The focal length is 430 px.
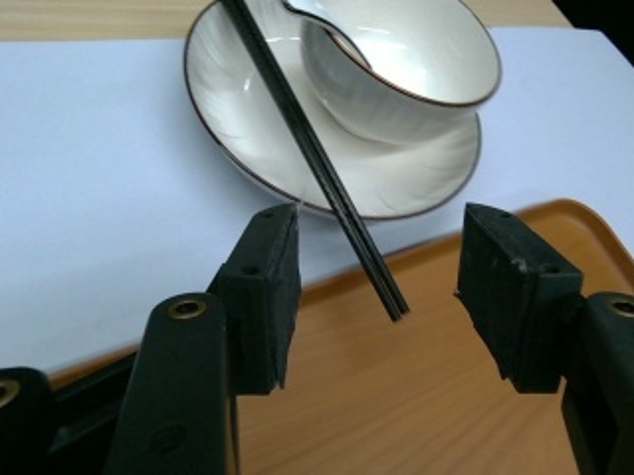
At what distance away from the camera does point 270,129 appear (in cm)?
25.2

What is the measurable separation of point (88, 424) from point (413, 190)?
8.47 inches

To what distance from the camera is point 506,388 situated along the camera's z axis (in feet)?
0.72

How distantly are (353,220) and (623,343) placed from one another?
147mm

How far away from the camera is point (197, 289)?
20.5 centimetres

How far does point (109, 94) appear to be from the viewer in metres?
0.24

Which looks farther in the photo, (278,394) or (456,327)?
(456,327)

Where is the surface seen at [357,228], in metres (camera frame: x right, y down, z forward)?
(0.019, -0.004, 0.201)

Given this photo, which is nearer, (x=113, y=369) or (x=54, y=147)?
(x=113, y=369)

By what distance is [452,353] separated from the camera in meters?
0.22

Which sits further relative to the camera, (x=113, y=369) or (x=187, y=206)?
(x=187, y=206)

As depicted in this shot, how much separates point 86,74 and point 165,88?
40 mm

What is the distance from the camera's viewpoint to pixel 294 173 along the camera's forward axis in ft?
0.80

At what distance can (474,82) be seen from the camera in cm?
24.1

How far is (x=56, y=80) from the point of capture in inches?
9.22

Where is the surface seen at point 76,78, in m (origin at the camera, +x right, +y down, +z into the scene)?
(-0.127, -0.085, 0.238)

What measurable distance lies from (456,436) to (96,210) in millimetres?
200
